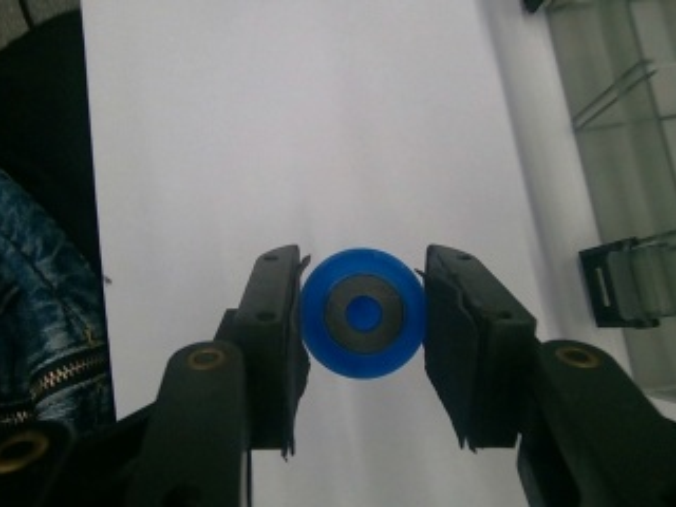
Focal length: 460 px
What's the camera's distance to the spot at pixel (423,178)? approx. 7 inches
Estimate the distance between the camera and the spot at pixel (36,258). approx. 8 inches
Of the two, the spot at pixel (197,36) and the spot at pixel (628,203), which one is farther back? the spot at pixel (197,36)
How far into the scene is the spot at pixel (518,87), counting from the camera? approx. 7 inches
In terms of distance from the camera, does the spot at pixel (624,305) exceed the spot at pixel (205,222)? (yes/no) no
